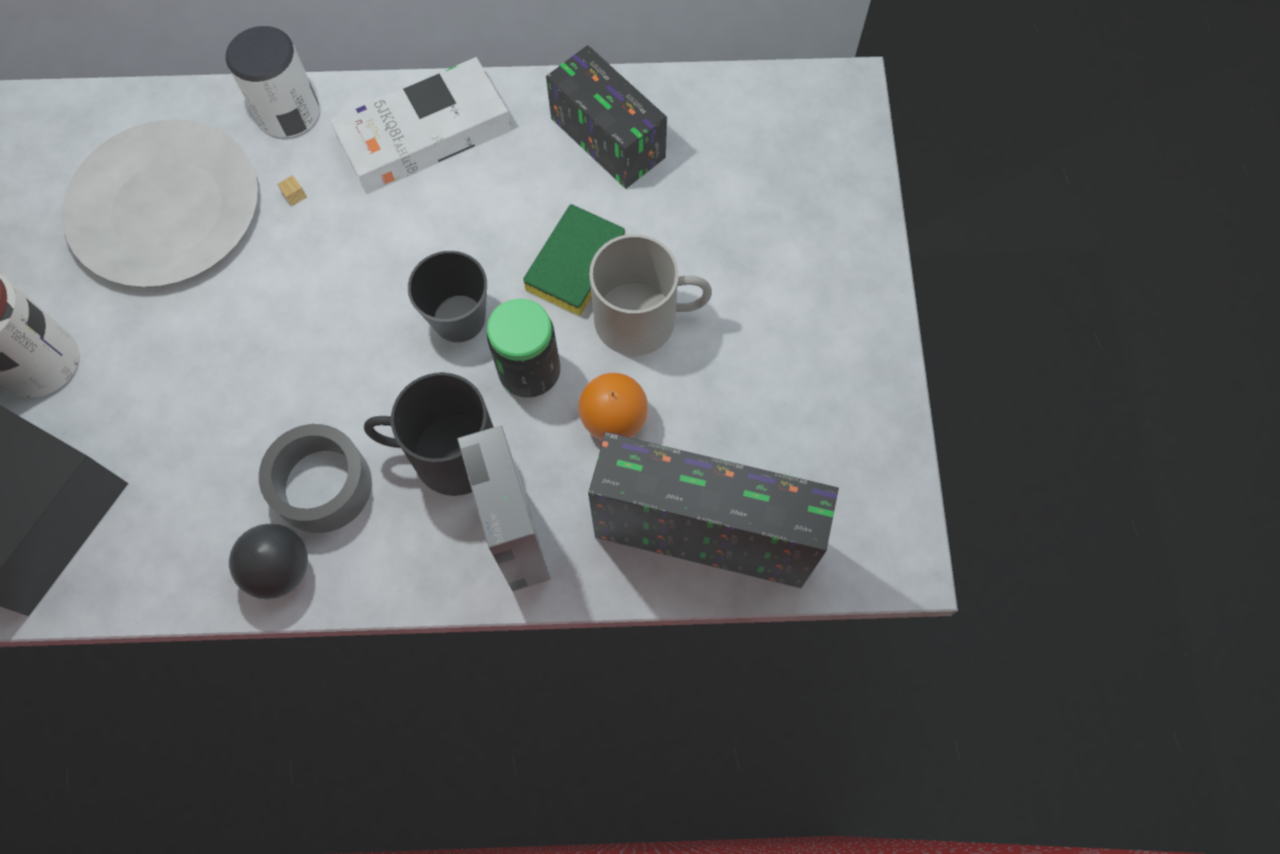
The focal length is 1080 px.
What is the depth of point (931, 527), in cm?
109.9
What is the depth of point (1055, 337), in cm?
215.6
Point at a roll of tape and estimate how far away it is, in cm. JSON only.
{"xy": [297, 450], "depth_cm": 110.3}
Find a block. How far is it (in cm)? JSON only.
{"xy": [292, 190], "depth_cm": 121.2}
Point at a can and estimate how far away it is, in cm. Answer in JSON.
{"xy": [273, 81], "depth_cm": 116.7}
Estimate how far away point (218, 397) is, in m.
1.15
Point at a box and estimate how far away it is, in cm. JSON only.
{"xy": [503, 508], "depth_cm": 91.7}
